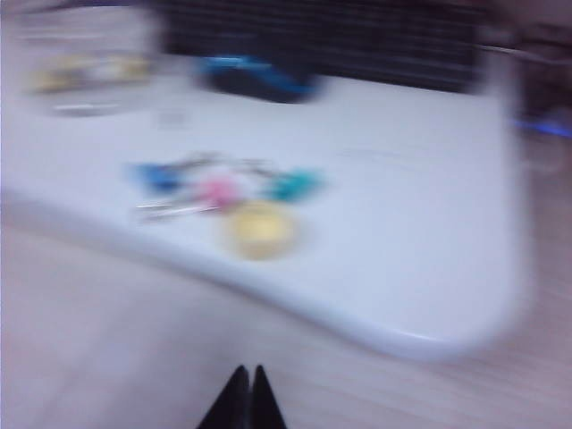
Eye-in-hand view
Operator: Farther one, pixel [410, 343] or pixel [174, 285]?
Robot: pixel [174, 285]
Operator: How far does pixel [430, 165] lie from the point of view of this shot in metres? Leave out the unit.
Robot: 0.257
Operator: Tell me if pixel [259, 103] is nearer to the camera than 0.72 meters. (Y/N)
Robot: Y
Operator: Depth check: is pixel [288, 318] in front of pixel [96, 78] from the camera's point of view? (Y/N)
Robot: Y
